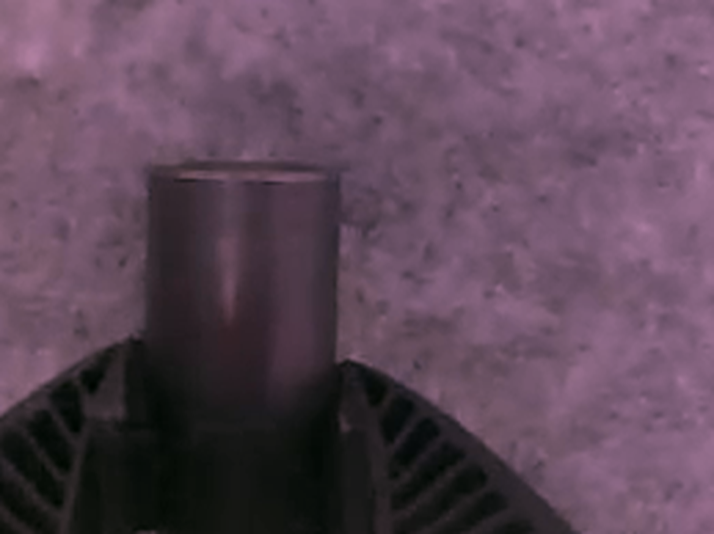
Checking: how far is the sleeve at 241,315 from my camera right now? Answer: About 12.0cm.
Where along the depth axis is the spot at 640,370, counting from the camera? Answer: About 14.4cm.
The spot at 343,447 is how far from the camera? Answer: About 11.8cm.
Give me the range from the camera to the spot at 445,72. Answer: About 14.3cm.
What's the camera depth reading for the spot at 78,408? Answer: About 12.0cm.
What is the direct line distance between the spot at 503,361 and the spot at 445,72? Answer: About 3.4cm.
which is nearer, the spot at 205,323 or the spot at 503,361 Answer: The spot at 205,323.
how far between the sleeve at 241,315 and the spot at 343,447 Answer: About 1.6cm.
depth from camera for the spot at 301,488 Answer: About 12.5cm.
